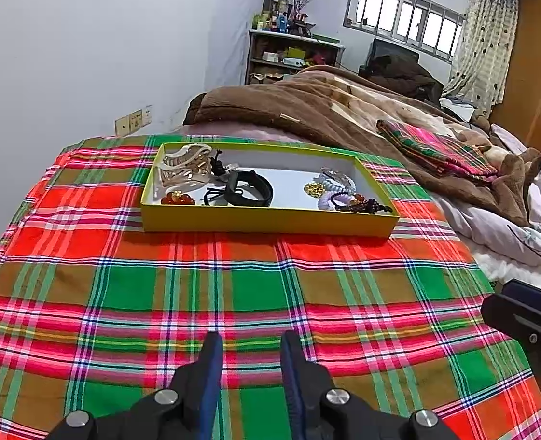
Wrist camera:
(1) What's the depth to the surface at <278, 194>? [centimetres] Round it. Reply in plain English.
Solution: Close to 36 centimetres.
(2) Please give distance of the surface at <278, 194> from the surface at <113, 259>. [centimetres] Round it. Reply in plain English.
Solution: About 21 centimetres, straight-line.
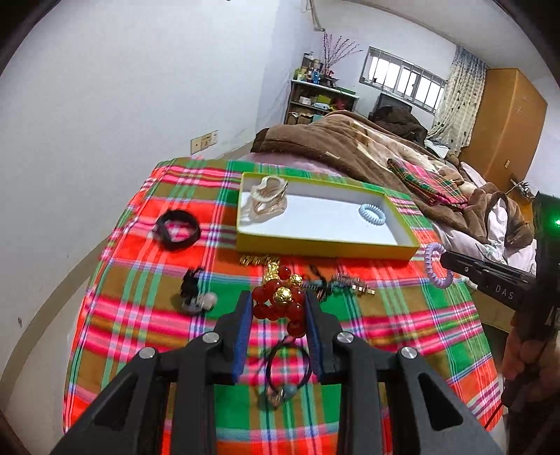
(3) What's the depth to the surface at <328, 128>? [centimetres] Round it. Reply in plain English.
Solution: Close to 74 centimetres.
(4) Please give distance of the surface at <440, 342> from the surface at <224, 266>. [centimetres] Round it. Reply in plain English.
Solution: About 30 centimetres, straight-line.
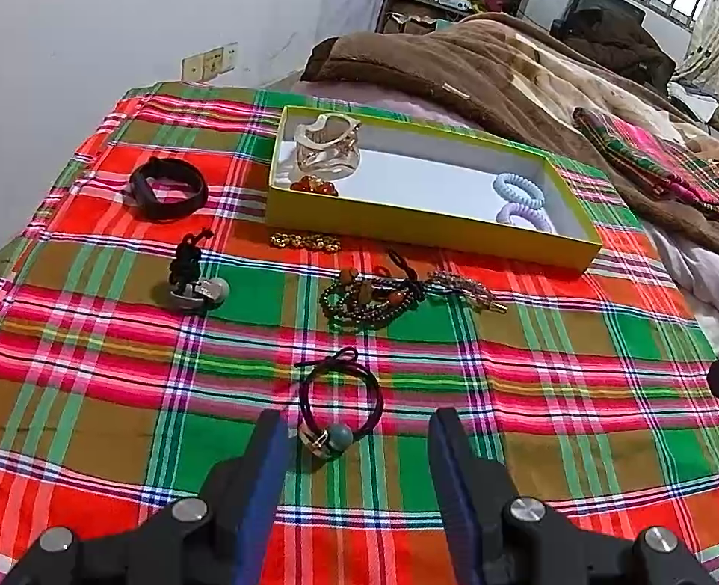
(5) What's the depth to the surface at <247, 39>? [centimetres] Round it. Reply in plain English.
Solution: Close to 129 centimetres.
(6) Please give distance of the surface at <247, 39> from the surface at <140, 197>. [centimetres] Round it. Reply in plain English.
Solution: About 125 centimetres, straight-line.
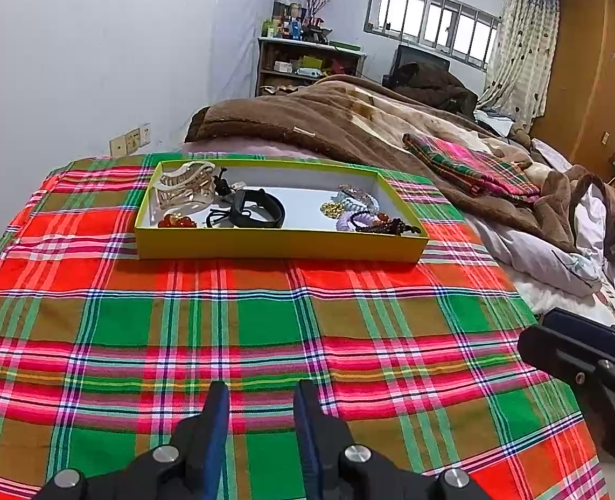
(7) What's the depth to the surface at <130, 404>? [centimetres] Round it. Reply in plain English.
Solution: Close to 16 centimetres.
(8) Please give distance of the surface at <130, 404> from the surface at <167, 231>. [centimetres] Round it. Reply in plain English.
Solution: About 14 centimetres, straight-line.
